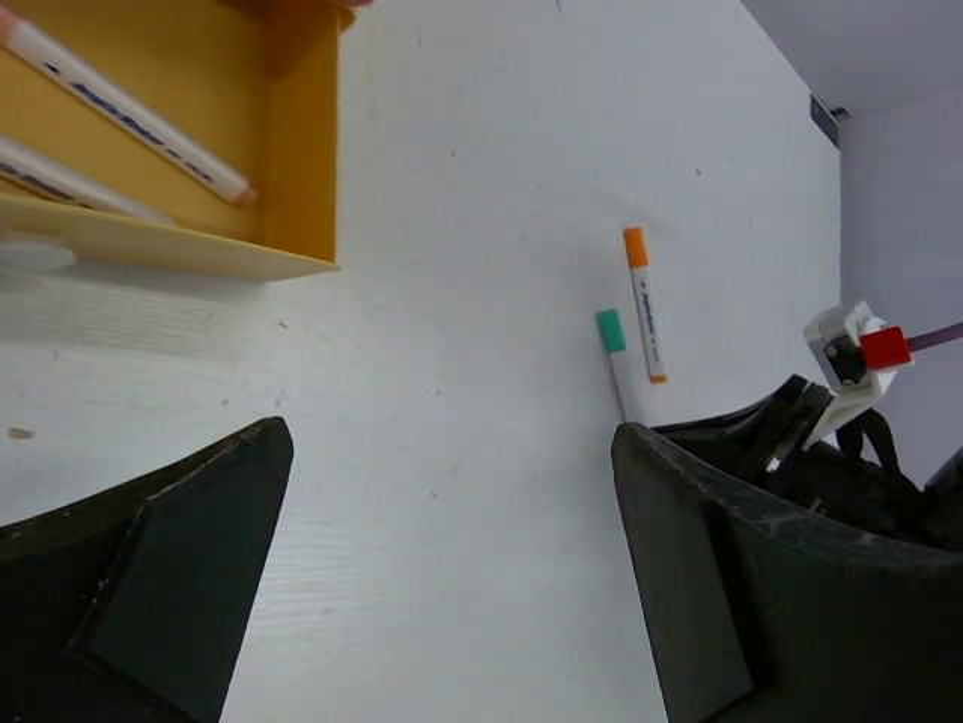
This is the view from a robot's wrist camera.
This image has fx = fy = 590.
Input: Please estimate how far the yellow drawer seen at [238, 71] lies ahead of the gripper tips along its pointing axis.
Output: Looks like 17.9 cm.
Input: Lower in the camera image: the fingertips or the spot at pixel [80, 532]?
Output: The spot at pixel [80, 532] is lower in the camera image.
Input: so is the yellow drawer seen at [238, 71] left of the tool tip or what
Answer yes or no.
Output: yes
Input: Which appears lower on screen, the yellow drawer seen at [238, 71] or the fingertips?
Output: The fingertips are lower in the image.
